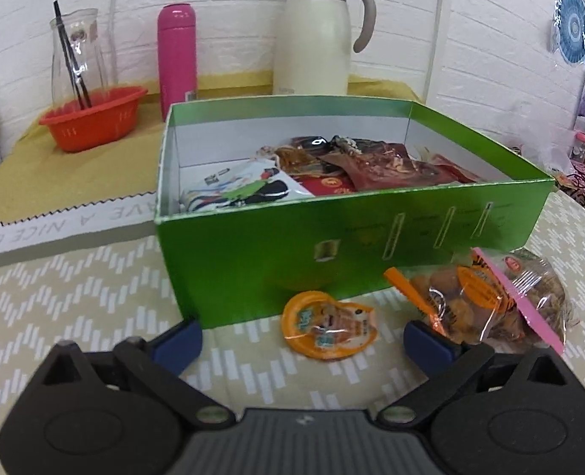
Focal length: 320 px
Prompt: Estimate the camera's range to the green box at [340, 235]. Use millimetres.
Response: 145 mm.

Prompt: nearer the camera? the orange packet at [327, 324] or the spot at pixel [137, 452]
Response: The spot at pixel [137, 452].

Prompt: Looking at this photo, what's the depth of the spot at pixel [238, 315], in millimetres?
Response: 156 mm.

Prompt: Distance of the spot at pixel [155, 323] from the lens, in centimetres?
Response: 15.7 cm.

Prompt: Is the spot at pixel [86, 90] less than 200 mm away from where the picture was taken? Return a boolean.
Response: False

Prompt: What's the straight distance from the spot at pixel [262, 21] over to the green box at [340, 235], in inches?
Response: 20.8 in.

